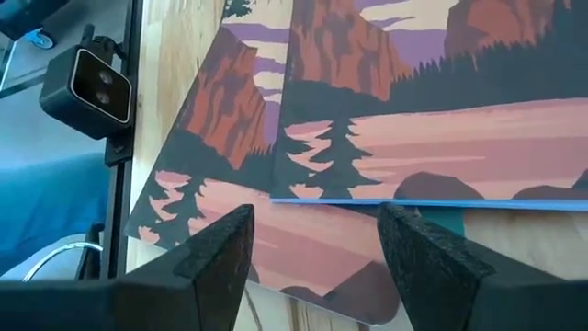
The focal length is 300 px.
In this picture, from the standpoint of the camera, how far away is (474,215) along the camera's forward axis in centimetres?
14.2

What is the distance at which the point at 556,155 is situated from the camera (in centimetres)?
12.8

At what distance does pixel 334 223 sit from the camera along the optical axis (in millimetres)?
150

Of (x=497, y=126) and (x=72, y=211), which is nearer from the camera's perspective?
(x=497, y=126)

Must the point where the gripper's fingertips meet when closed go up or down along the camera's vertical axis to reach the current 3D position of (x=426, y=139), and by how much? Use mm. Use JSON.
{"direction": "up", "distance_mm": 32}

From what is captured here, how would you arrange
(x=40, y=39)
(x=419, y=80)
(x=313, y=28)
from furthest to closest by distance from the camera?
1. (x=40, y=39)
2. (x=313, y=28)
3. (x=419, y=80)

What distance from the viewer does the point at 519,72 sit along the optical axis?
149 mm

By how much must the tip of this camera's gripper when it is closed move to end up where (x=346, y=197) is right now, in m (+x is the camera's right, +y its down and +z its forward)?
(0.016, -0.003, 0.039)

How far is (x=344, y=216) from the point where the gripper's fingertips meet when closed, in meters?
0.044

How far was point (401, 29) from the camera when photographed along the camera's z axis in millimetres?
182

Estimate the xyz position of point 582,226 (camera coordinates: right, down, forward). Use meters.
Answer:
(0.127, 0.027, 0.130)

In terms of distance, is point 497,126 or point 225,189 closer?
point 497,126

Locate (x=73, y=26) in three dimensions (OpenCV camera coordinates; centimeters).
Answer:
(-131.1, -83.3, 176.5)

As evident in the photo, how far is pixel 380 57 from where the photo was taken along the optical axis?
0.177 meters

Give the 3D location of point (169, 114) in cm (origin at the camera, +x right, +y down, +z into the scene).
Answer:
(-9.5, -3.9, 22.8)

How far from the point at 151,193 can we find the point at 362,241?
0.132 m

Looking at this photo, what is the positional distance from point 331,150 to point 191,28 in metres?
0.186

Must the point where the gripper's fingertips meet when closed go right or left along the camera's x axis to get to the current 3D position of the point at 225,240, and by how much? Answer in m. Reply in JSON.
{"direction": "left", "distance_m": 0.027}

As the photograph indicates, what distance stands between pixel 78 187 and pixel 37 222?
9.5 cm

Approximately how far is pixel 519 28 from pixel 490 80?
38mm

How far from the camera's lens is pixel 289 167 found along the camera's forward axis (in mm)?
163

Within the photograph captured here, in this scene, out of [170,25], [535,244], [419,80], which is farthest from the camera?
[170,25]

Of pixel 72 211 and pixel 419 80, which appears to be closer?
pixel 419 80

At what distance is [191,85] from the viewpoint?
234 mm

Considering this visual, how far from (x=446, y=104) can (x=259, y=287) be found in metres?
0.137

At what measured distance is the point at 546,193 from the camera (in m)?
0.124

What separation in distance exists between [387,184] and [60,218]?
0.673 m
